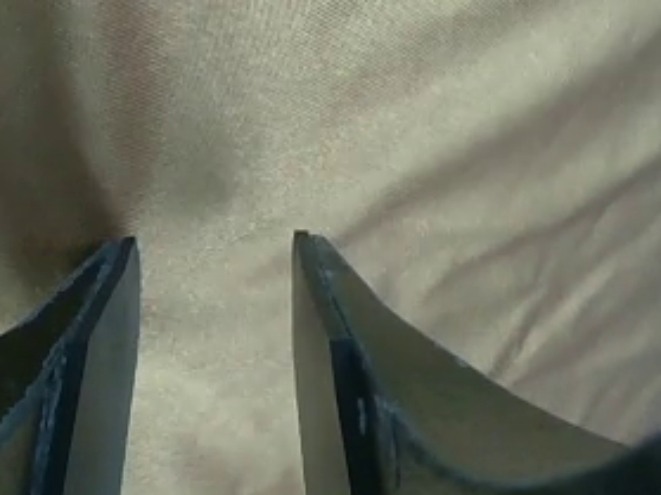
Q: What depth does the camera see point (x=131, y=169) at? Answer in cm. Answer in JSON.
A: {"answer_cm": 14.2}
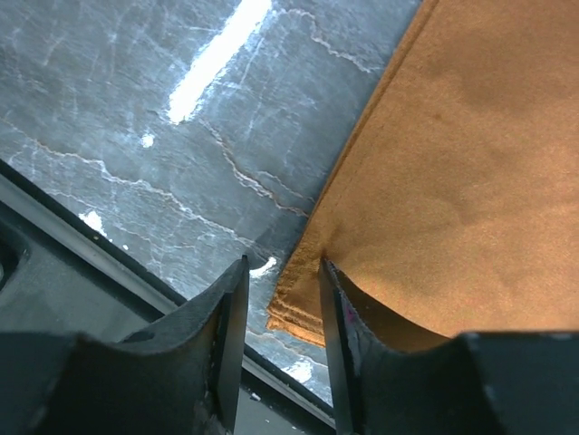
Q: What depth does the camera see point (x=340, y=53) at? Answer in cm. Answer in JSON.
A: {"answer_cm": 12.1}
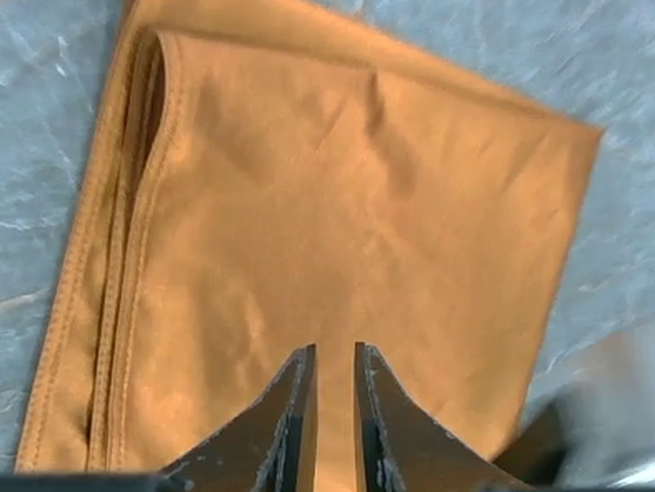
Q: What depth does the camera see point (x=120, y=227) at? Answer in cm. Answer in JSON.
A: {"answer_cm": 25.3}
